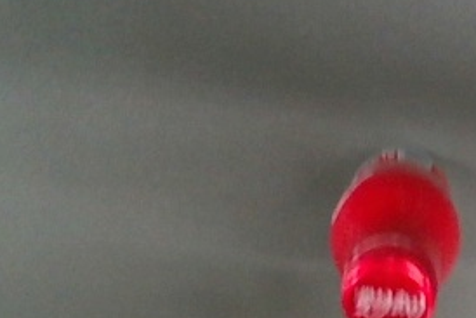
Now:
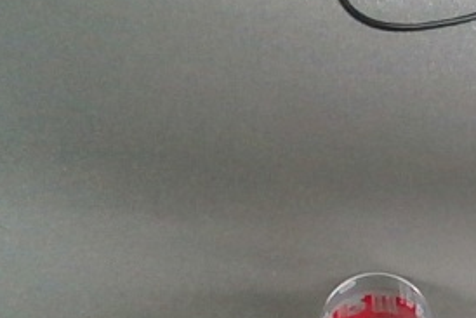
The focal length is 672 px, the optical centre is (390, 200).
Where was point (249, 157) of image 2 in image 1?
[301, 73]
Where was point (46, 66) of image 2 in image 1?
out of view
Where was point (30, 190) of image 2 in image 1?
[122, 94]
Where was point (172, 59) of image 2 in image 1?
out of view
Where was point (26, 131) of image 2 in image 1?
[121, 45]
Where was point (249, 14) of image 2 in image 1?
out of view
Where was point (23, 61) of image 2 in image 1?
out of view
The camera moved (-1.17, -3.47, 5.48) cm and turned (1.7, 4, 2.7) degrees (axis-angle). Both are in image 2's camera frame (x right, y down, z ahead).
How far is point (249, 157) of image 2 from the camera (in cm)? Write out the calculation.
In image 1: (301, 73)
Lens distortion: small
With the camera's turn undone = (301, 73) rotated by (-1.7, -4, -2.7) degrees = (248, 98)
Shift in y = 98 - 157 = -59 px
Pixels from centre = 98 - 200 = -102 px
Depth = (focal length * move down - pixels from centre * move ahead) / shift = (672 * (-3.47) - (-102) * 5.48) / (-59) = (-2331.84 - (-558.96)) / (-59) = -1772.88 / (-59) = 30.0 cm
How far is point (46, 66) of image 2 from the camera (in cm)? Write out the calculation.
In image 1: out of view, so can't triangulate
Depth ≈ 28.6 cm
